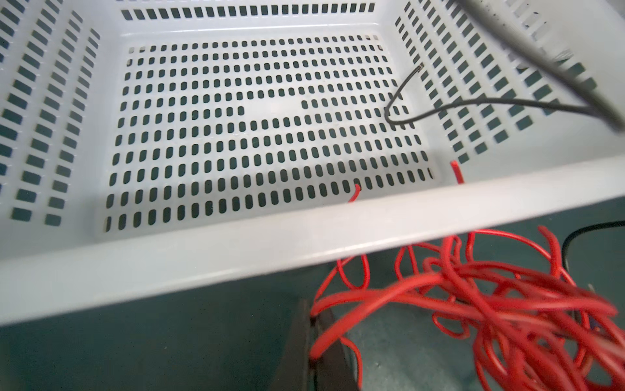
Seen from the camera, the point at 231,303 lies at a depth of 14.4 cm.
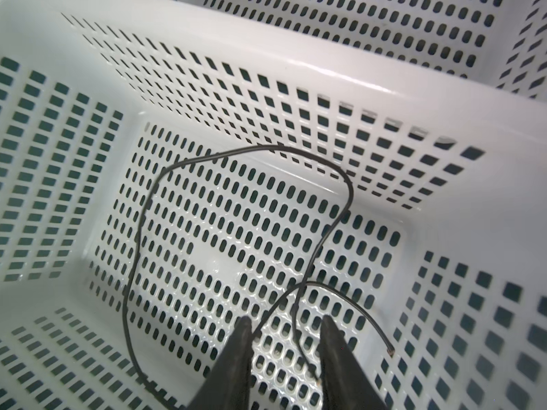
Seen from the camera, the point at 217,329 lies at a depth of 19.7 cm.
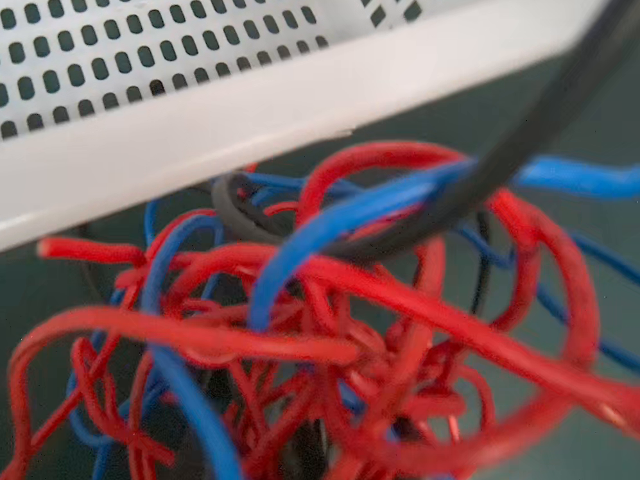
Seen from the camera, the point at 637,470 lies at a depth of 19.1 cm.
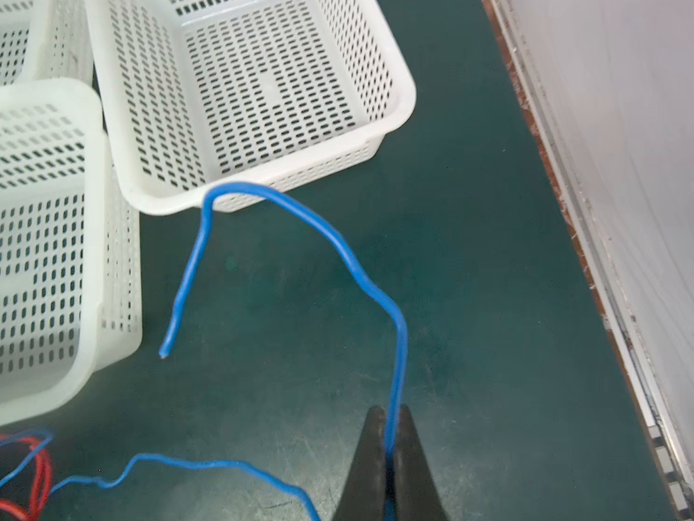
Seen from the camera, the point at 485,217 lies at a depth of 34.6 cm.
